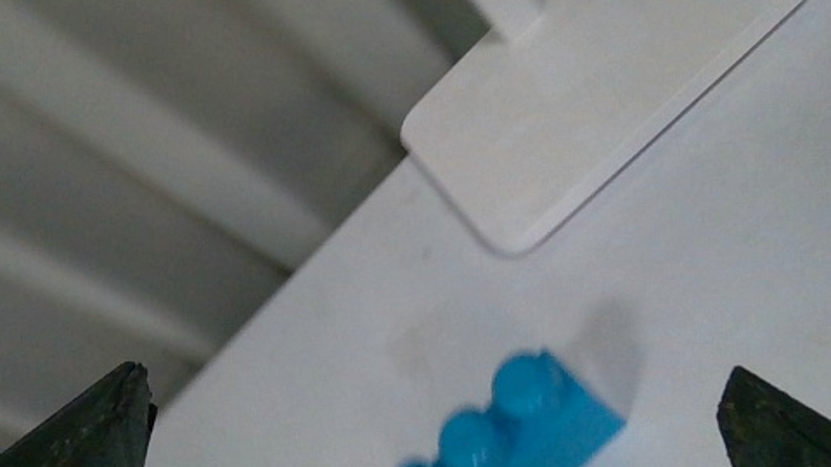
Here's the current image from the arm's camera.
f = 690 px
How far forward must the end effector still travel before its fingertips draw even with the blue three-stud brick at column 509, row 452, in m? 0.134 metres
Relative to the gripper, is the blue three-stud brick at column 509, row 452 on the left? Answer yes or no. No
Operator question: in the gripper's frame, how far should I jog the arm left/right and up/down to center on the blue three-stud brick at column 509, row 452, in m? Right by 0.053 metres / down by 0.149 metres
